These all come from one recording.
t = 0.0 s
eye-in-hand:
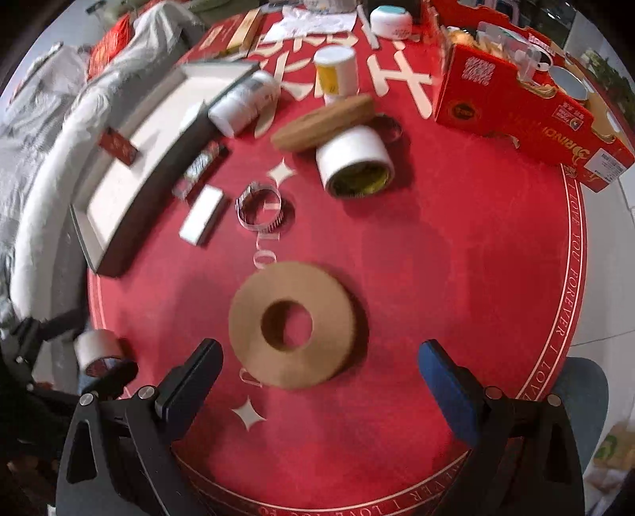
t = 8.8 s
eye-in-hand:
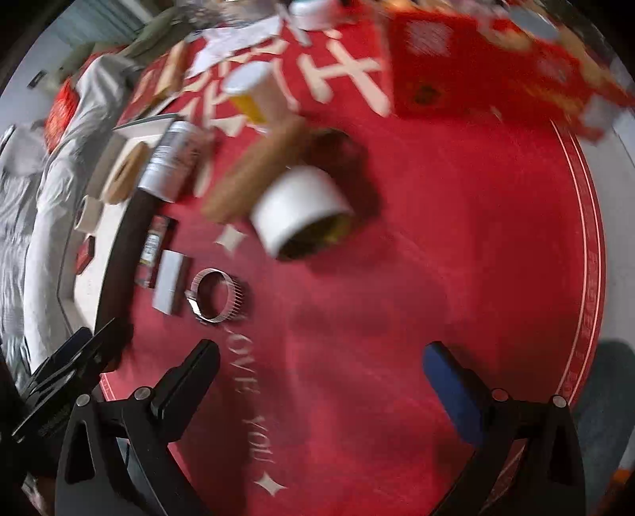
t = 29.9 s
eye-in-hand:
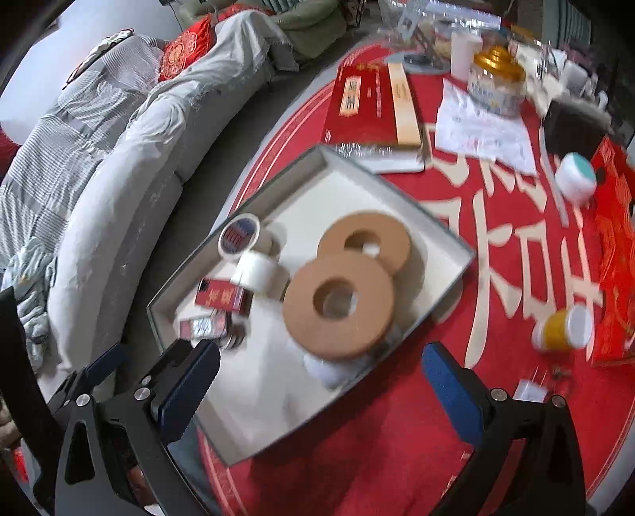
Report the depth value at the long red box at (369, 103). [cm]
It's about 28.6 centimetres away.
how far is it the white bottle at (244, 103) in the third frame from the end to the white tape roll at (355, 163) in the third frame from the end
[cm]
13.8 centimetres or so.
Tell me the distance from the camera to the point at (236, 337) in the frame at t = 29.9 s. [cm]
Maybe 23.0 centimetres.
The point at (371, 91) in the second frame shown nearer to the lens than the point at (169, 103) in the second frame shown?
yes
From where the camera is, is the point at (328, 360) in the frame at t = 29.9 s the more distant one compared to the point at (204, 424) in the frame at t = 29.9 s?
no
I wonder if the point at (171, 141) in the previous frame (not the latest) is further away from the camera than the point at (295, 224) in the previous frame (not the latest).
yes
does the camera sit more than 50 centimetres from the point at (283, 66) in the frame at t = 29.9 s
yes
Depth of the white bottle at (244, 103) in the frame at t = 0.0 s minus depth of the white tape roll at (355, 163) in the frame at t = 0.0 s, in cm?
My estimate is 4.8 centimetres.
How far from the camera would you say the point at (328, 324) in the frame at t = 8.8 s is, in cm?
14.2 centimetres, roughly.
